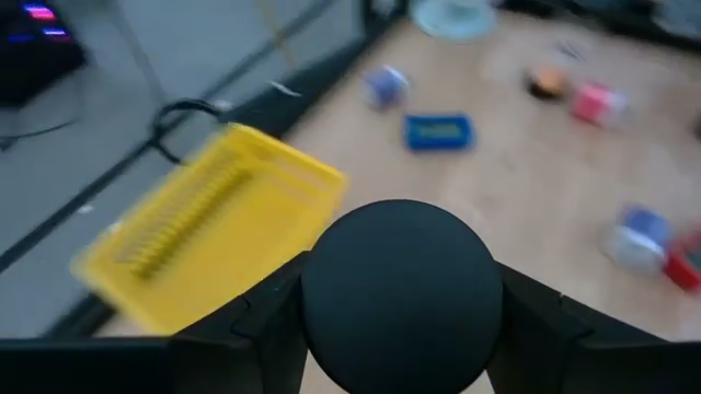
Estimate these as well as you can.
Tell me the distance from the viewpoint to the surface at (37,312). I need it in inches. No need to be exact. 45 inches
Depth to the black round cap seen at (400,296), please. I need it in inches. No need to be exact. 3 inches
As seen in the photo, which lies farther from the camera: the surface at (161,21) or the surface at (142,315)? the surface at (161,21)
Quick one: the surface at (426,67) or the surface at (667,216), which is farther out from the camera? the surface at (426,67)
